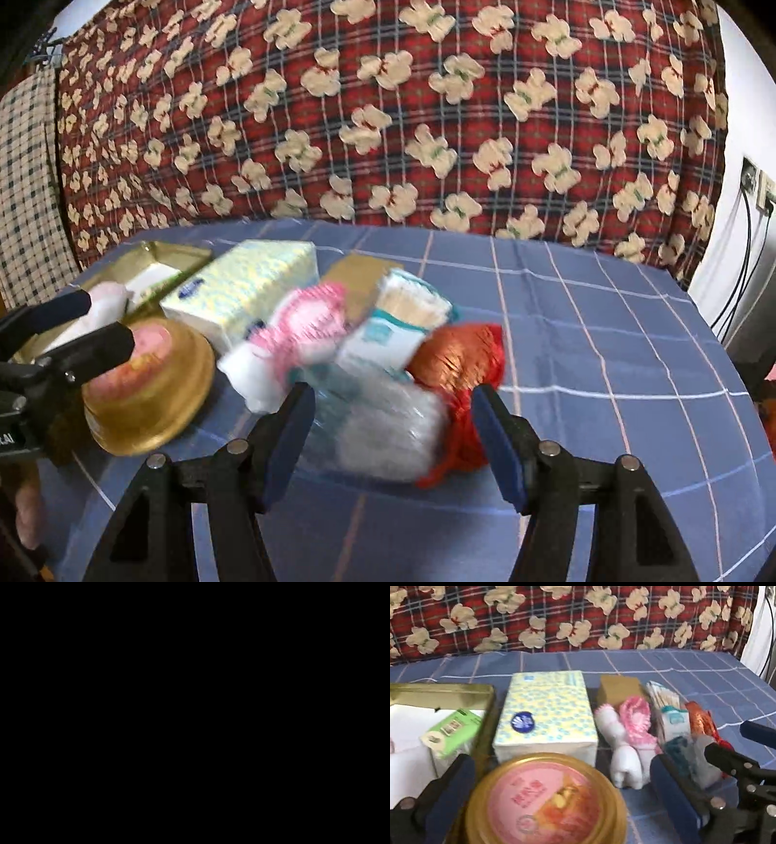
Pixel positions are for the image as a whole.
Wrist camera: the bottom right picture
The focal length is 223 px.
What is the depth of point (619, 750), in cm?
18.8
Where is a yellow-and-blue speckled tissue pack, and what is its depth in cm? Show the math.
Position in the image: (546, 715)
Edges: (500, 715), (593, 719)
Apparent span = √((593 − 500)² + (719 − 715)²) = 93 px
Actual span ≈ 9.0 cm
Depth = focal length × actual span / apparent span = 223 × 9.0 / 93 = 21.6 cm
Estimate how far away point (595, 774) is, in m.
0.16
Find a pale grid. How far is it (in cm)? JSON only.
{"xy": [696, 678], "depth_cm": 40.7}
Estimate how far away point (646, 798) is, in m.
0.19
